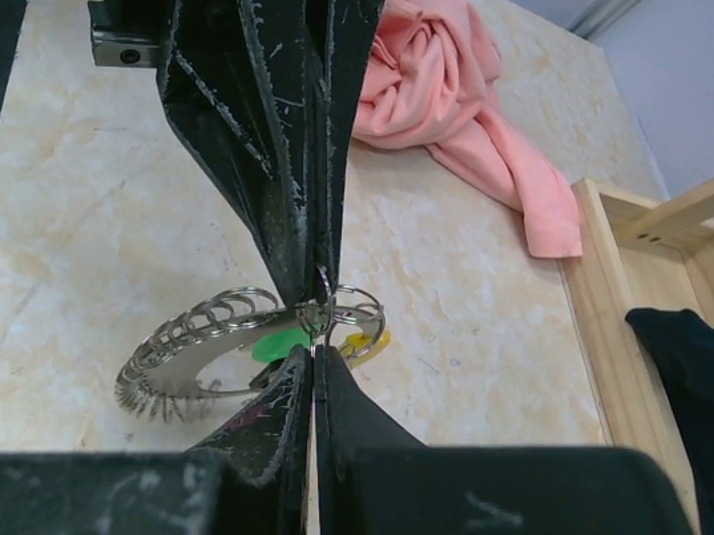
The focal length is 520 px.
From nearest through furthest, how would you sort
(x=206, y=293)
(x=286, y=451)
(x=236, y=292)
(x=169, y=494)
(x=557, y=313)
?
1. (x=169, y=494)
2. (x=286, y=451)
3. (x=236, y=292)
4. (x=206, y=293)
5. (x=557, y=313)

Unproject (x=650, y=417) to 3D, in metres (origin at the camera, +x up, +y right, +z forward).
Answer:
(-0.115, 0.225, 0.404)

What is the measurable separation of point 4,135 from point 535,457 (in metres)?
0.343

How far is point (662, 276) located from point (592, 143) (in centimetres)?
18.0

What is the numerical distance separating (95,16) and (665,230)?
1.825ft

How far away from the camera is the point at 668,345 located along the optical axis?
391 millimetres

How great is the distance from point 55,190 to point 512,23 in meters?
0.600

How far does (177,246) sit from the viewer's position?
314 millimetres

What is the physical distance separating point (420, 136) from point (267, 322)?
0.300 metres

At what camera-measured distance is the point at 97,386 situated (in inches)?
10.14

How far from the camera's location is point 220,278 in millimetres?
319

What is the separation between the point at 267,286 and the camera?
0.334 meters

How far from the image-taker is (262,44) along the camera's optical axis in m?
0.119

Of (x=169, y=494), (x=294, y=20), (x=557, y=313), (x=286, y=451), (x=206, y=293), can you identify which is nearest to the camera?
(x=169, y=494)

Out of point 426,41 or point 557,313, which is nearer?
point 426,41

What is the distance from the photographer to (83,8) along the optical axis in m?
0.353

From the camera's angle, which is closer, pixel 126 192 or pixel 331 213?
pixel 331 213

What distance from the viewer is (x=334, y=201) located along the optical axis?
0.141 meters

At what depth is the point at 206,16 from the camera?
0.140 metres

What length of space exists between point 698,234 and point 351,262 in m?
0.437

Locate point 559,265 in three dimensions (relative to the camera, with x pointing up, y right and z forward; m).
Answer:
(0.001, 0.191, 0.502)

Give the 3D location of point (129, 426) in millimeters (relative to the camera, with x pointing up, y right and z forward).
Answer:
(-81, -116, 257)

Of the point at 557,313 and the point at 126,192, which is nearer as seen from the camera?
the point at 126,192
